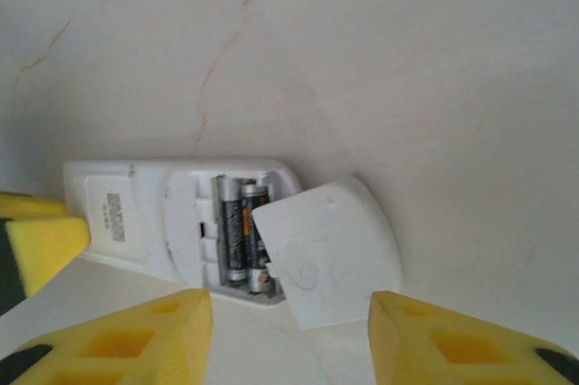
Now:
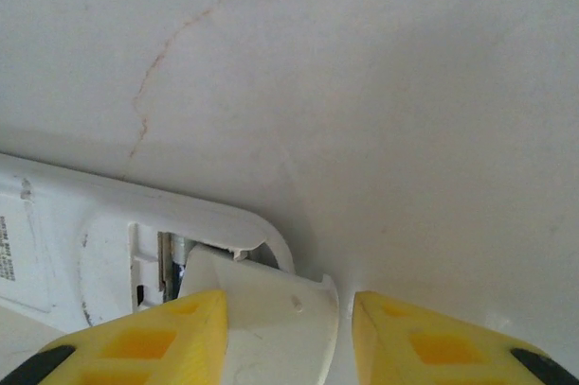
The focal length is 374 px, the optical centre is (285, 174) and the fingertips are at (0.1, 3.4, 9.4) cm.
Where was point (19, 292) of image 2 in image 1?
[128, 250]
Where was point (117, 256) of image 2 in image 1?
[186, 201]
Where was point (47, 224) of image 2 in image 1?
[145, 189]
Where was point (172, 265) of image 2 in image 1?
[222, 204]
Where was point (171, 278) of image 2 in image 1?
[221, 214]
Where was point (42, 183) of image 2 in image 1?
[140, 163]
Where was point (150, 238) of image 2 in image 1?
[206, 184]
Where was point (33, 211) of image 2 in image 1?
[135, 184]
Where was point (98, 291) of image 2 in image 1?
[175, 232]
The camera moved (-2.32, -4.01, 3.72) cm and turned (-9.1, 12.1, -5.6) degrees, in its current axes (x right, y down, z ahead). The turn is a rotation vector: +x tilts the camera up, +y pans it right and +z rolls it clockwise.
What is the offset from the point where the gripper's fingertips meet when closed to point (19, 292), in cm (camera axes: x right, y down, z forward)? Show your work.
Same point in image 1: (128, 250)
Lens distortion: small
Without the rotation = (128, 250) rotated by (9.1, -12.1, 5.6) degrees = (24, 174)
Shift in y = 174 - 292 = -118 px
Pixels from centre = 174 - 174 = 0 px
Depth = (focal length * move down - pixels from centre * move ahead) / shift = (374 * (-4.01) - 0 * 3.72) / (-118) = (-1499.74 - 0) / (-118) = -1499.74 / (-118) = 12.7 cm
Right of the camera: about -9.2 cm
Down from the camera: about 4.1 cm
Offset = (right, down, depth) - fingertips = (-9.2, 4.1, 12.7) - (0.1, 3.4, 9.4) = (-9.3, 0.7, 3.3) cm
Would the fingertips close on that exact spot? no
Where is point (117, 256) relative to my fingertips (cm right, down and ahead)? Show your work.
Same point in image 1: (186, 201)
Lens distortion: small
Without the rotation = (186, 201) rotated by (9.1, -12.1, 5.6) degrees = (95, 126)
Shift in y = 126 - 256 = -130 px
Pixels from centre = 126 - 174 = -48 px
Depth = (focal length * move down - pixels from centre * move ahead) / shift = (374 * (-4.01) - (-48) * 3.72) / (-130) = (-1499.74 - (-178.56)) / (-130) = -1321.18 / (-130) = 10.2 cm
Right of the camera = (x - centre x) * depth / focal length = (117 - 285) * 10.2 / 374 = -4.6 cm
Down from the camera = (y - centre y) * depth / focal length = (256 - 174) * 10.2 / 374 = 2.2 cm
Offset = (right, down, depth) - fingertips = (-4.6, 2.2, 10.2) - (0.1, 3.4, 9.4) = (-4.7, -1.2, 0.8) cm
Would the fingertips close on that exact spot? maybe
